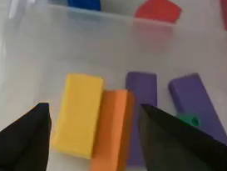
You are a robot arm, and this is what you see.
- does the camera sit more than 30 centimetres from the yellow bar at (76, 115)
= nope
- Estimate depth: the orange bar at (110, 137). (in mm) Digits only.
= 202
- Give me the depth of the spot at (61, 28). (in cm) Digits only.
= 26.2
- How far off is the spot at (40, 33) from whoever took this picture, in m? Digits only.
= 0.260
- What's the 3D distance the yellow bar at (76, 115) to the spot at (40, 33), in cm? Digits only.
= 10.5
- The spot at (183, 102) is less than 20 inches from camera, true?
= yep
